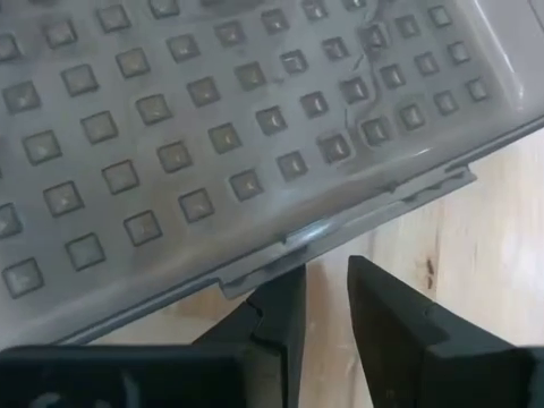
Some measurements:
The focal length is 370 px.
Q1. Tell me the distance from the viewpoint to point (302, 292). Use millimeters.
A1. Point (302, 292) sits about 84 mm away.

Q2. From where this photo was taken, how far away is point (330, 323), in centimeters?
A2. It's 12.4 cm away.

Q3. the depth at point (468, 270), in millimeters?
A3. Roughly 135 mm.

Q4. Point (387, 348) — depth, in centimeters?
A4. Its depth is about 7.3 cm.

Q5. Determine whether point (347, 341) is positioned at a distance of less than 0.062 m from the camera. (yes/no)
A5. no

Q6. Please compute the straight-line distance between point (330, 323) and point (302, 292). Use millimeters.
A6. Best guess: 47 mm.

